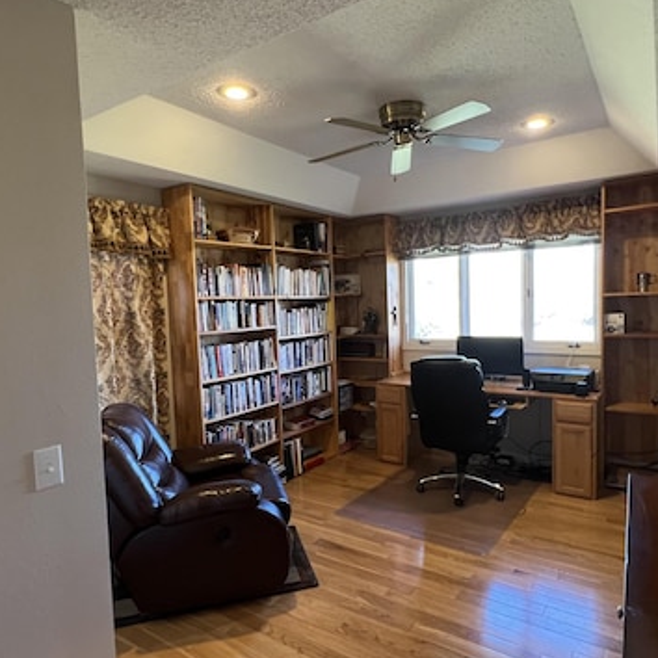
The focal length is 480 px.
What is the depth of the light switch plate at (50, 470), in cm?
127.3
